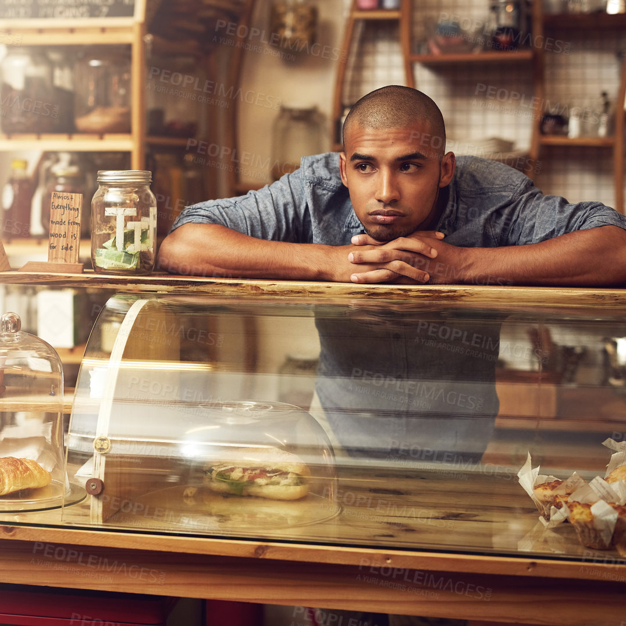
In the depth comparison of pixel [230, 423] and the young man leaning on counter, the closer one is pixel [230, 423].
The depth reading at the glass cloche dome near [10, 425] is 1.50 metres.
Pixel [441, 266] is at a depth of 1.43 metres.
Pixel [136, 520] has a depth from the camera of 1.28 metres.
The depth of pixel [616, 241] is 1.44 metres.
